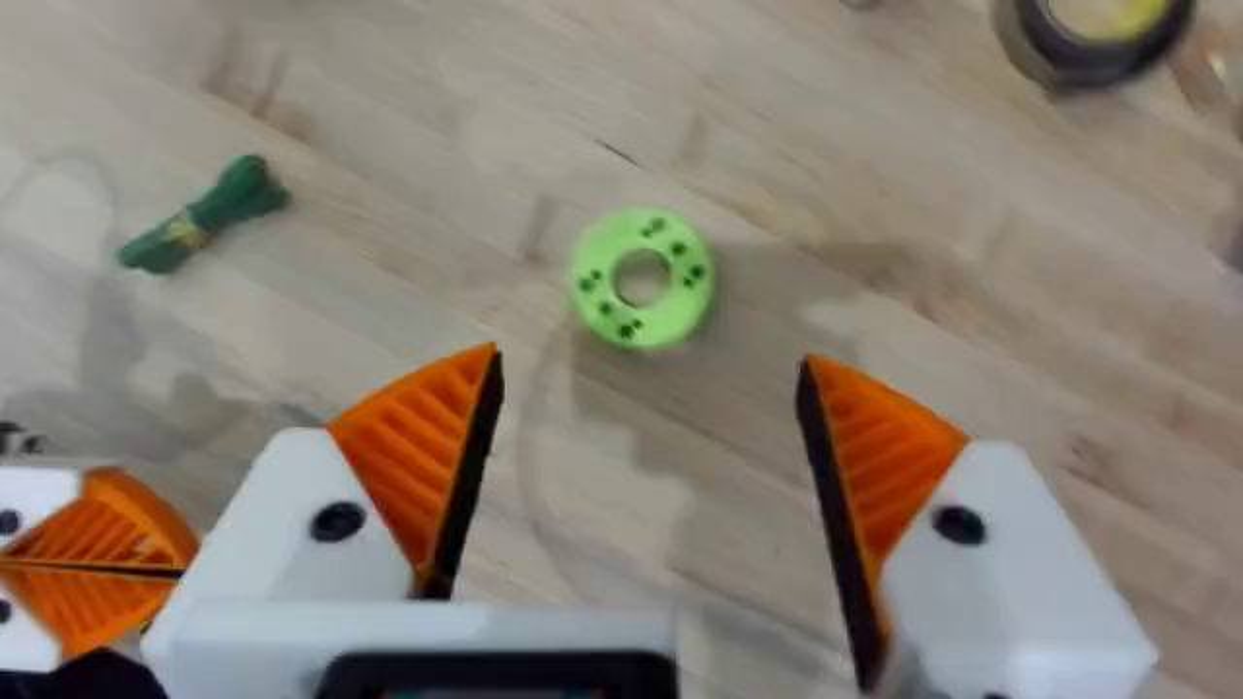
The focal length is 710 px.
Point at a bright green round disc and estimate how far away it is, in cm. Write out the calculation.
Position in the image: (649, 327)
Edges: (570, 278), (713, 278)
Size in the image = 713 - 570 = 143 px
Physical size ≈ 8.8 cm
Depth = focal length * physical size / size in the image = 710 * 8.8 / 143 = 43.7 cm
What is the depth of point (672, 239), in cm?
43.4
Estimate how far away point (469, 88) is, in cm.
44.8
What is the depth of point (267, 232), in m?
0.455
